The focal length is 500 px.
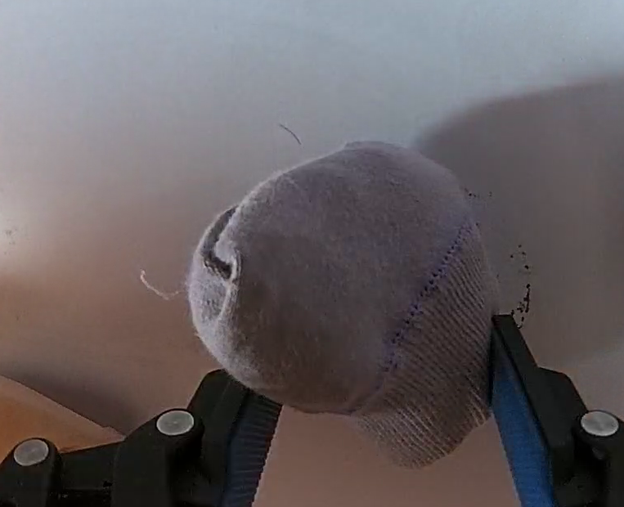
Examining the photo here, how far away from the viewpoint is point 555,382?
8.6 centimetres

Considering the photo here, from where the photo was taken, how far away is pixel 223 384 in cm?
9.2

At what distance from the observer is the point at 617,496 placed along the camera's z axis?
5.2 centimetres

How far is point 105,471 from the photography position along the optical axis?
0.070 m

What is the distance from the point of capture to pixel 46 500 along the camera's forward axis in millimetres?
60

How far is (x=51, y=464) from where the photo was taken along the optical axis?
67mm

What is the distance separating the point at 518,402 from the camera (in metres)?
0.085

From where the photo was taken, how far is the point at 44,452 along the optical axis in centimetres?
6.9

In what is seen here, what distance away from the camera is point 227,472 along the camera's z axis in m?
0.073
